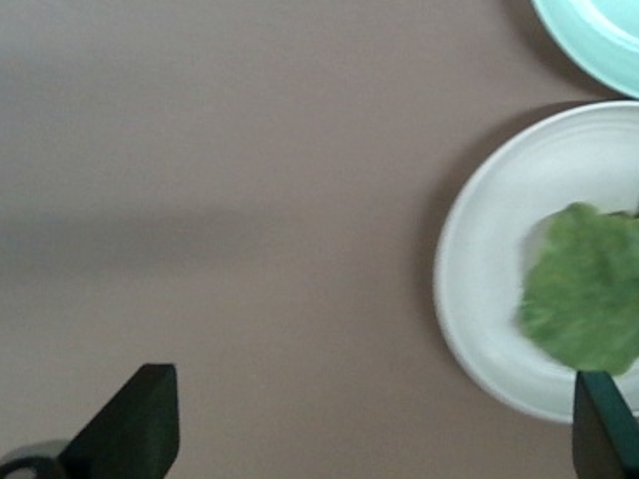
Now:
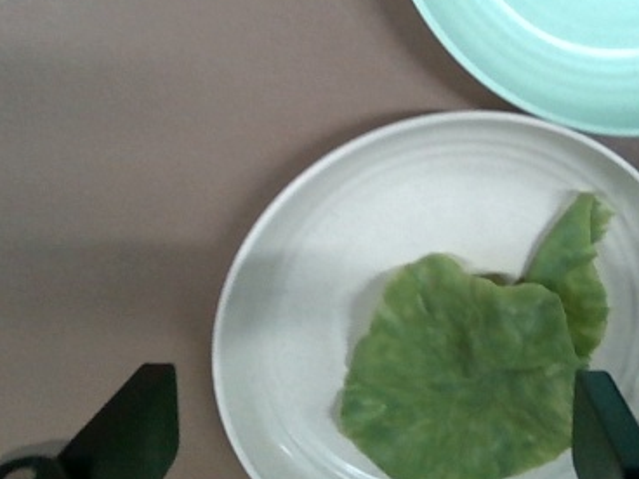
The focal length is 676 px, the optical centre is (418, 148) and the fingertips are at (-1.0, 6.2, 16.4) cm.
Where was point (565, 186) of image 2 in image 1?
out of view
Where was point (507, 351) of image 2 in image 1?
[636, 264]
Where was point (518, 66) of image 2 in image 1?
[623, 65]
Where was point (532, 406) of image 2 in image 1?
out of view
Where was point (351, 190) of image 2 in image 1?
[514, 166]
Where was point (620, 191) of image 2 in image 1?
out of view
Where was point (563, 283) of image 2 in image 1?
out of view
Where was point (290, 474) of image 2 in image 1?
[493, 366]
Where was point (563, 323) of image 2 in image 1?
out of view
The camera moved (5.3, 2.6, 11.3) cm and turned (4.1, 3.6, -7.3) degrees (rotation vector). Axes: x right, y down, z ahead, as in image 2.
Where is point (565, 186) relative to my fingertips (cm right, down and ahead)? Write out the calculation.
Match in image 1: out of view, so can't triangulate
Estimated depth ≈ 27.6 cm
Right of the camera = (x − centre x) × depth / focal length = (565 − 418) × 27.6 / 676 = 6.0 cm
Down from the camera = (y − centre y) × depth / focal length = (186 − 148) × 27.6 / 676 = 1.6 cm
Offset = (right, down, depth) − fingertips = (6.0, 1.6, 27.6) − (-1.0, 6.2, 16.4) = (7.0, -4.6, 11.2) cm
Between the fingers? no
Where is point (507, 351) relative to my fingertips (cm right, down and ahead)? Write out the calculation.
Match in image 1: (636, 264)
Lens distortion: small
Corrected for the turn = (636, 264) rotated by (-4.1, -3.6, 7.3) degrees = (574, 336)
Disparity in x = 574 − 507 = 67 px
Pixels from centre = 574 − 418 = 156 px
Depth = (focal length × move right − pixels from centre × move ahead) / disparity = (676 × 5.3 − 156 × 11.3) / 67 = (3582.8 − 1762.8) / 67 = 1820 / 67 = 27.2 cm
Right of the camera = (x − centre x) × depth / focal length = (507 − 418) × 27.2 / 676 = 3.6 cm
Down from the camera = (y − centre y) × depth / focal length = (351 − 148) × 27.2 / 676 = 8.2 cm
Offset = (right, down, depth) − fingertips = (3.6, 8.2, 27.2) − (-1.0, 6.2, 16.4) = (4.6, 2.0, 10.8) cm
Between the fingers? no
